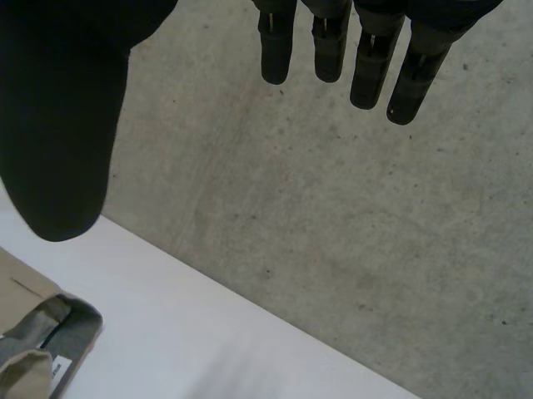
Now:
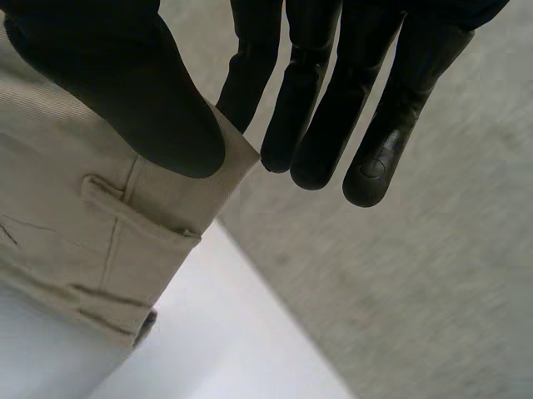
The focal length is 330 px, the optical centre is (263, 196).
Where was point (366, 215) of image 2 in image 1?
[330, 194]
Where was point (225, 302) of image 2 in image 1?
[225, 343]
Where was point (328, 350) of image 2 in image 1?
[349, 344]
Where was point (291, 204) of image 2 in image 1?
[253, 212]
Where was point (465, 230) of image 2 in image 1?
[428, 170]
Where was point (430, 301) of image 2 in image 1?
[424, 252]
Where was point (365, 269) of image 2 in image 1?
[351, 247]
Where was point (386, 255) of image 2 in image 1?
[366, 225]
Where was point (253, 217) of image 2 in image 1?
[220, 242]
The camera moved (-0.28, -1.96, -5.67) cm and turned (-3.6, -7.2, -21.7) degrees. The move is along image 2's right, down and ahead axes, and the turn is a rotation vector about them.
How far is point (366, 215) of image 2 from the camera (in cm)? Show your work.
In image 1: (330, 194)
Lens distortion: small
With the camera's turn undone = (330, 194) rotated by (3.6, 7.2, 21.7) degrees = (373, 207)
Disparity in y = 207 - 215 = -8 px, too small to triangulate
Estimated depth ≈ 69.5 cm
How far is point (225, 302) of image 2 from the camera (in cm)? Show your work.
In image 1: (225, 343)
Lens distortion: small
With the camera's turn undone = (225, 343) rotated by (3.6, 7.2, 21.7) degrees = (220, 301)
Disparity in x = 220 - 225 = -5 px, too small to triangulate
Estimated depth ≈ 64.9 cm
